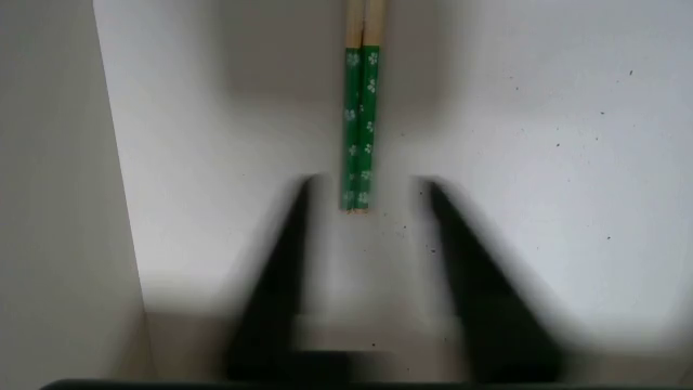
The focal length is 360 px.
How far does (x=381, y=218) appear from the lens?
0.183 metres

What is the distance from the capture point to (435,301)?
20.0 centimetres

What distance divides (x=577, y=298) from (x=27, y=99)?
0.266 meters

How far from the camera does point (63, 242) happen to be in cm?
14.0

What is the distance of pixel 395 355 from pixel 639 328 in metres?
0.141

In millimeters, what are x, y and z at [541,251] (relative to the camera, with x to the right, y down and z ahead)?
(105, 31, 188)

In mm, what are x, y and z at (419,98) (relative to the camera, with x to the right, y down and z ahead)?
(34, -44, 163)

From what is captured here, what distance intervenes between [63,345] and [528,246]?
8.71 inches

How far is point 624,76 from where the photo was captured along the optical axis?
0.526ft

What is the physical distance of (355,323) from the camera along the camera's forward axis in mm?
206

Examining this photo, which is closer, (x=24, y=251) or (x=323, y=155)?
(x=24, y=251)

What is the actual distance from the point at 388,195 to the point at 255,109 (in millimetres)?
76

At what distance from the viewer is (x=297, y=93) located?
16.2 cm

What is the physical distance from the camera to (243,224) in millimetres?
184

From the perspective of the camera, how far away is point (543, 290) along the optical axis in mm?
195

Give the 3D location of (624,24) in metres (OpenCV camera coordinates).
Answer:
(0.122, -0.075, 0.154)

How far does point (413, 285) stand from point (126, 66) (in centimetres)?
17.6

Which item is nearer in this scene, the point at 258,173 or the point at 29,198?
the point at 29,198

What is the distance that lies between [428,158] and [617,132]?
0.092 meters

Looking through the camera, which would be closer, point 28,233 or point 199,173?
point 28,233

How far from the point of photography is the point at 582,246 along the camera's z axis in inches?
7.34
